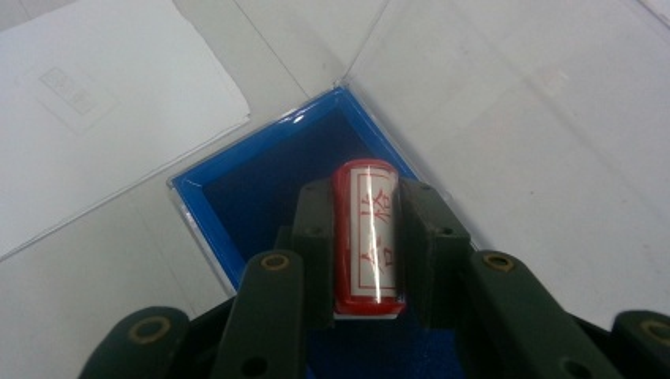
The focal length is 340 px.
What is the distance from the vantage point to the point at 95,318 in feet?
0.425

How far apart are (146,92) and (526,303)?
17.1 cm

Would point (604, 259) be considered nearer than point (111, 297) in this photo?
No

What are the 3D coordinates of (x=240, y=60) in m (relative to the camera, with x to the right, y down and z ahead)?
(-0.047, -0.064, 0.171)

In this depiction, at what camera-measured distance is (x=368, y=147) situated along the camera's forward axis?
0.476 feet

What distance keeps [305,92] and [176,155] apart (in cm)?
6.7

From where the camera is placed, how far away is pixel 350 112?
148mm

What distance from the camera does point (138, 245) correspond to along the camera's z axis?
139 mm

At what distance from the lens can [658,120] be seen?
180 millimetres

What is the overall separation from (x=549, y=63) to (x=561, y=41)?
19 mm

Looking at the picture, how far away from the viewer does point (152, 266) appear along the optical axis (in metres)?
0.137

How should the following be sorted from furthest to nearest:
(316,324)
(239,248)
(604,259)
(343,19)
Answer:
(343,19), (604,259), (239,248), (316,324)

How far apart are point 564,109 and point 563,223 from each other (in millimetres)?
62

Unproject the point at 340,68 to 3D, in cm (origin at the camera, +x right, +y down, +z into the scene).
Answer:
(0.3, -6.1, 17.4)

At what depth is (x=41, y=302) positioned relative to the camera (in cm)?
13.0

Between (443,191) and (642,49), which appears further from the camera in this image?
(642,49)

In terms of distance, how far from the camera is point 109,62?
16.3 centimetres

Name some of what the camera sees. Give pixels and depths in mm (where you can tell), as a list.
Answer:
- red stamp (364, 237)
- blue case (206, 207): 130 mm
